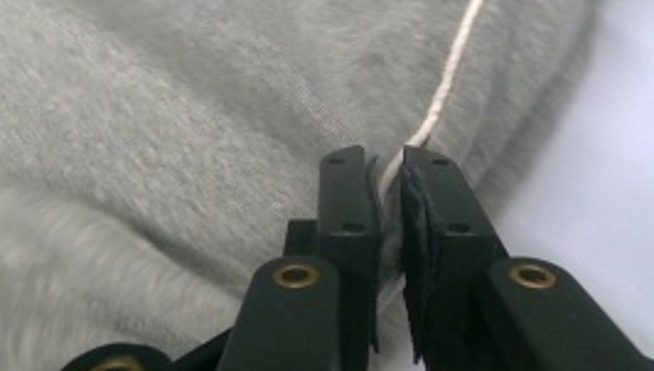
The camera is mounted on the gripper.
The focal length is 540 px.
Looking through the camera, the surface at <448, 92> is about 131 millimeters away.
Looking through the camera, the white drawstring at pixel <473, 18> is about 145 millimeters away.
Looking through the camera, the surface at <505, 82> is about 139 millimeters away.
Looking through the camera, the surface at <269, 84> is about 154 millimeters away.
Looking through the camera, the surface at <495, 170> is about 139 millimeters away.
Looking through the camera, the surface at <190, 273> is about 123 millimeters away.
